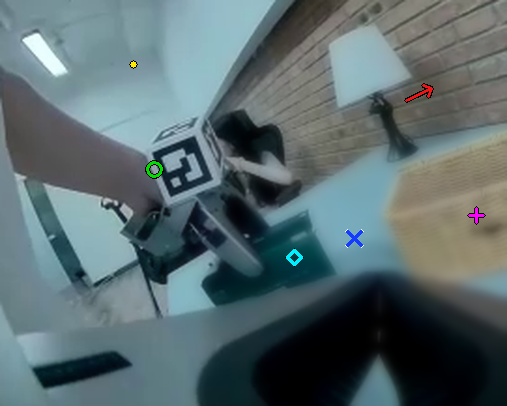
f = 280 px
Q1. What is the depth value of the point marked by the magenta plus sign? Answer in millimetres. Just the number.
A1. 189

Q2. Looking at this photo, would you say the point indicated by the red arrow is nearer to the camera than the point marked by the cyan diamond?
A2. No

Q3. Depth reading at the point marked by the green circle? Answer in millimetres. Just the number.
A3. 323

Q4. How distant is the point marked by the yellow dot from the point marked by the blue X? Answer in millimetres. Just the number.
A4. 5057

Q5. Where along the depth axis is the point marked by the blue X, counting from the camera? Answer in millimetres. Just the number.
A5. 440

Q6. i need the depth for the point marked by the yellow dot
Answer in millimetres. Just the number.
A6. 4465

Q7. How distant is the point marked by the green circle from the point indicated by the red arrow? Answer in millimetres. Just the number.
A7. 723

